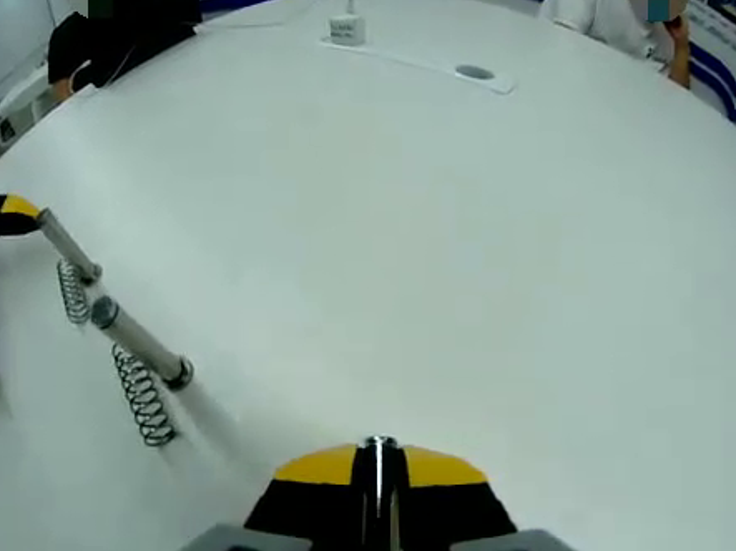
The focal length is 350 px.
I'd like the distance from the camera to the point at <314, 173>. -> Approximately 21 cm
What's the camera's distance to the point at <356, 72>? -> Approximately 31 cm
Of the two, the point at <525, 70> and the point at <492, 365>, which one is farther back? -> The point at <525, 70>
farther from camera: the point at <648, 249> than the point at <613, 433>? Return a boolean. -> True
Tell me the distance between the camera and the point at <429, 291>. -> Approximately 16 cm
